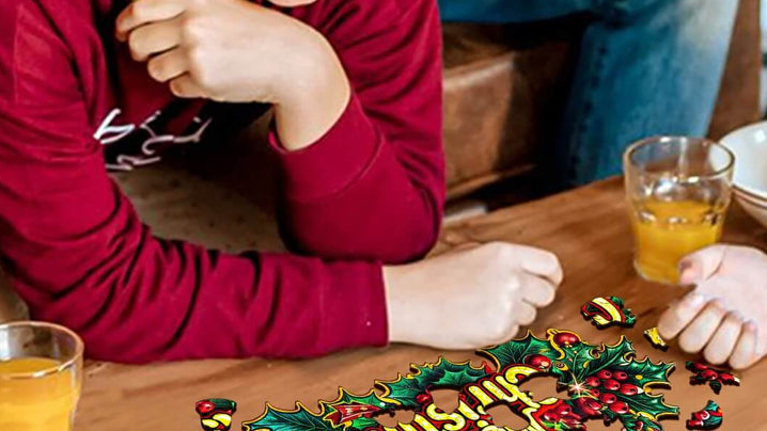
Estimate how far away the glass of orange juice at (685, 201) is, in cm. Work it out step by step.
Opposite edges: (675, 136), (675, 284)
True size ≈ 13.8 cm
Size in pixels = 284 - 136 = 148 px
Focal length ≈ 1740 px
Depth = focal length × true size / size in pixels = 1740 × 13.8 / 148 = 162.2 cm
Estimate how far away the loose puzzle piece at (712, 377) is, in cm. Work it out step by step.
Opposite edges: (685, 367), (739, 384)
True size ≈ 4.7 cm
Size in pixels = √((739 - 685)² + (384 - 367)²) = 57 px
Depth = focal length × true size / size in pixels = 1740 × 4.7 / 57 = 143.5 cm
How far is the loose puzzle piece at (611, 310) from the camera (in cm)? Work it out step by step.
Opposite edges: (581, 314), (632, 312)
True size ≈ 4.5 cm
Size in pixels = √((632 - 581)² + (314 - 312)²) = 51 px
Depth = focal length × true size / size in pixels = 1740 × 4.5 / 51 = 153.5 cm
